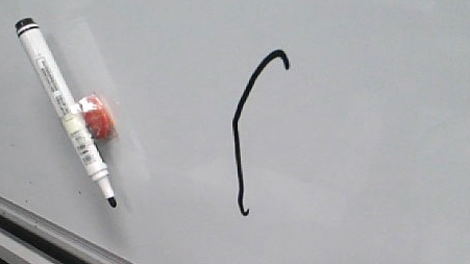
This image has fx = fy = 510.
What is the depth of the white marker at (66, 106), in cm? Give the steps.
True size: about 13.6 cm
Opposite edges: (23, 20), (115, 205)
Apparent size = sqrt((115 - 23)^2 + (205 - 20)^2) = 207 px
Depth = focal length * true size / apparent size = 510 * 13.6 / 207 = 33.5 cm
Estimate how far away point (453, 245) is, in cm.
22.8
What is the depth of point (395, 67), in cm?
22.0
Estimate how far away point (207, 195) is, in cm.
31.4
